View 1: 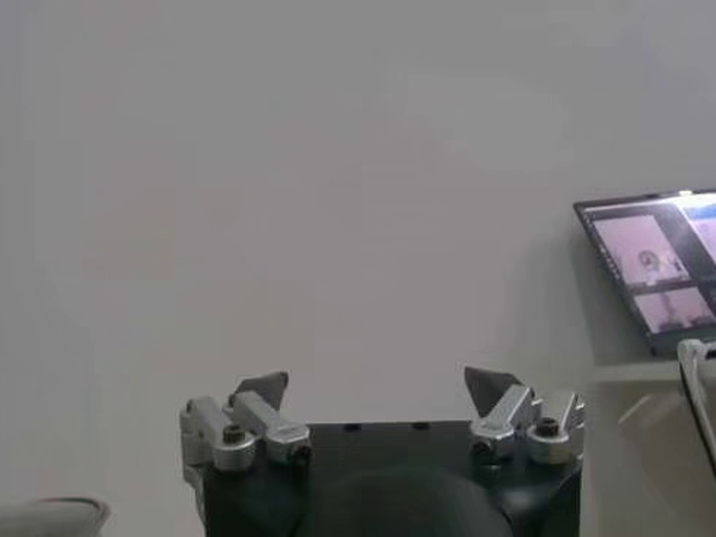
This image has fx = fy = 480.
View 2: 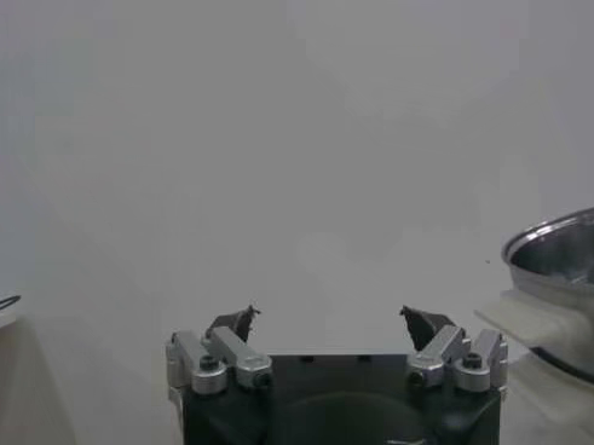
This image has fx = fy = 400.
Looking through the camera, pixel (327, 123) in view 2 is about 0.616 metres away.
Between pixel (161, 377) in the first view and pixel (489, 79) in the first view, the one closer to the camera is pixel (161, 377) in the first view.
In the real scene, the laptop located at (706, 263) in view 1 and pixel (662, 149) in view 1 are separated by 0.219 metres, point to point.
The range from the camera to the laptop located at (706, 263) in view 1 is 0.664 metres.
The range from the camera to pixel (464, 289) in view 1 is 0.684 metres.
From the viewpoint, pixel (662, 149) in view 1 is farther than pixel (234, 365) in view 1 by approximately 0.136 metres.
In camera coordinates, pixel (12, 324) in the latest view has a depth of 0.649 metres.
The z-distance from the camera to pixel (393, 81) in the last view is 0.610 metres.
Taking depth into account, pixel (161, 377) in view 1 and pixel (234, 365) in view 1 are 0.093 metres apart.
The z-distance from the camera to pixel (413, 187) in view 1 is 0.702 metres.
